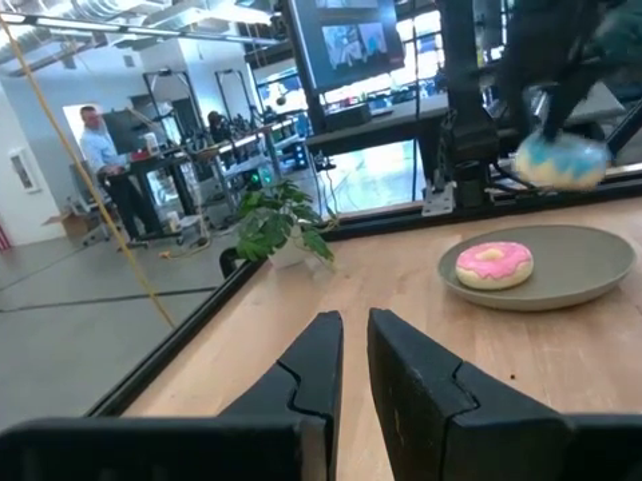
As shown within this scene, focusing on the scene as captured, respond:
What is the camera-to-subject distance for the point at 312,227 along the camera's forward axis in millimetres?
700

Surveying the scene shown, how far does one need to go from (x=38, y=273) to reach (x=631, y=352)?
4798 mm

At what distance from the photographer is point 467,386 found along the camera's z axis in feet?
0.215

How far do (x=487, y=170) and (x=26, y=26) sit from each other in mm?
5227

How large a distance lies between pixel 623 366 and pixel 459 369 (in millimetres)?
331

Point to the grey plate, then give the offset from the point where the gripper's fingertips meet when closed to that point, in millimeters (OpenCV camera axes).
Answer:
(581, 261), offset (280, 3, 373)

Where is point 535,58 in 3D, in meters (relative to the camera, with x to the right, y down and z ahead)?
(0.177, -0.151, 0.362)

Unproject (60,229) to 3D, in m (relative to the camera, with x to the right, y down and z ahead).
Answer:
(-3.112, -0.136, 5.064)

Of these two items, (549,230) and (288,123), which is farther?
(288,123)

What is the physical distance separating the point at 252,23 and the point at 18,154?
3053 mm

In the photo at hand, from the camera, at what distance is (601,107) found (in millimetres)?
1055

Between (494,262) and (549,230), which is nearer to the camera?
(494,262)

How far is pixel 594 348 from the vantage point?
0.350m

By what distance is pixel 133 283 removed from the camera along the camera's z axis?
3.336 meters

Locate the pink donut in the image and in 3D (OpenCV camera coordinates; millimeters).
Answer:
(494, 262), at (189, 24, 477)

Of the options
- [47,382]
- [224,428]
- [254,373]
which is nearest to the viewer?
[224,428]

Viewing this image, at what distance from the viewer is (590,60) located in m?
0.356

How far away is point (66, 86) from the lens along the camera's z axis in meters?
4.508

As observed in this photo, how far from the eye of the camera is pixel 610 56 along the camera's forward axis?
1.142ft
